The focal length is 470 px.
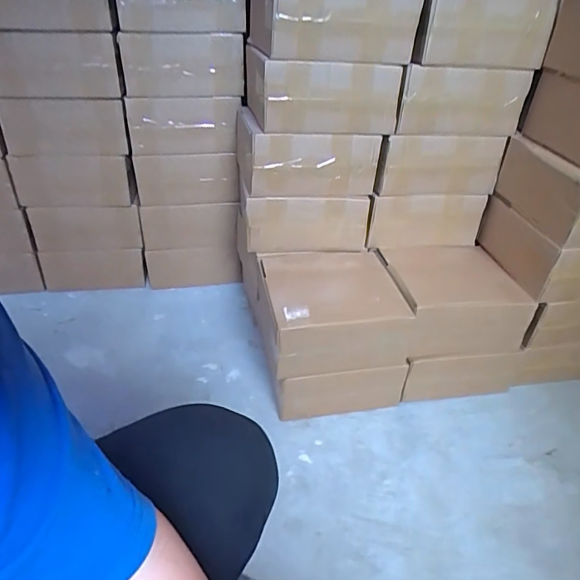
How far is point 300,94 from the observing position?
766 mm

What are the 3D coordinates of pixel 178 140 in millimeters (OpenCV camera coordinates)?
(-250, -335, 1038)

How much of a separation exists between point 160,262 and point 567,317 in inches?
36.52

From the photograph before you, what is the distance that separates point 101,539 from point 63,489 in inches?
1.36

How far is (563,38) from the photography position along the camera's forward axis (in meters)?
0.860

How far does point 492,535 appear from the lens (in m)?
0.776

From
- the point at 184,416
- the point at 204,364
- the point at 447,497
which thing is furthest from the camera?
the point at 204,364

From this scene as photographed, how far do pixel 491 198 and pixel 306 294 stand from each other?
422mm

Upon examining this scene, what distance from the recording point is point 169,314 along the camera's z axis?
1159 millimetres

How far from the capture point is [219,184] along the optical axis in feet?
3.589

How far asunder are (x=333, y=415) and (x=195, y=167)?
629 mm

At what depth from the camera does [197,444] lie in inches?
15.89

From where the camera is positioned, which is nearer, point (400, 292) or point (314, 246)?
point (400, 292)

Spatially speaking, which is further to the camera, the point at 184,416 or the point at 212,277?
the point at 212,277

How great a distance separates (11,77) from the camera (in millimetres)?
965

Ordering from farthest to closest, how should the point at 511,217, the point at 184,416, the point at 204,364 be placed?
the point at 204,364
the point at 511,217
the point at 184,416

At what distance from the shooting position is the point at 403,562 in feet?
2.430

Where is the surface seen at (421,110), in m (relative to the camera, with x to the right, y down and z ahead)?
(0.222, -0.304, 0.788)

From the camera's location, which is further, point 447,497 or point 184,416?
point 447,497

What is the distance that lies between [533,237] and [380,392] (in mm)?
422

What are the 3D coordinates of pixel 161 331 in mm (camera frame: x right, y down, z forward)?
(-311, 99, 1127)

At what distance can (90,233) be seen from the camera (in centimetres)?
115.0

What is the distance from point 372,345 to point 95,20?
854mm
